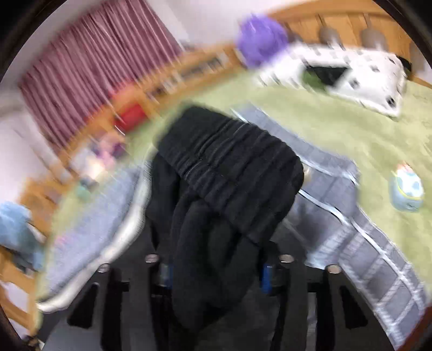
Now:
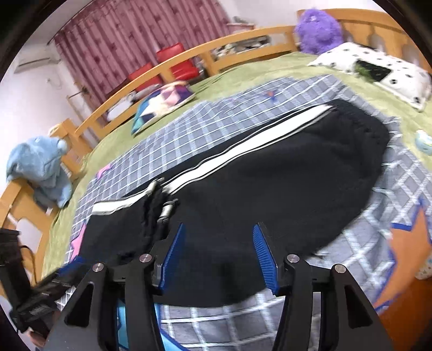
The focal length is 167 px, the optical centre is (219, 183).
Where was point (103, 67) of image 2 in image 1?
[62, 113]
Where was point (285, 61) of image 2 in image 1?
[225, 85]
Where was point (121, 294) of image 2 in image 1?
on the gripper
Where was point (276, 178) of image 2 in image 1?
hidden
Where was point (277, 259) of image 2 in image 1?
on the gripper
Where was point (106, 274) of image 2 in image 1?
on the gripper
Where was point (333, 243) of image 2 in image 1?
out of view
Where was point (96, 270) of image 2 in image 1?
on the gripper
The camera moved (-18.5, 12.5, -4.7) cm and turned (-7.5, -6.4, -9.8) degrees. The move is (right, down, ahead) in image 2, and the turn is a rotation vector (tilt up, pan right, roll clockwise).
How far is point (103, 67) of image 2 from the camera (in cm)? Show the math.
Match in image 1: (62, 113)
Lens distortion: too large to triangulate
Depth by eye ~ 148.3 cm
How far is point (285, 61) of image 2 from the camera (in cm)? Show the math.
Match in image 1: (225, 85)
Lens distortion: too large to triangulate
Depth by eye ~ 74.7 cm
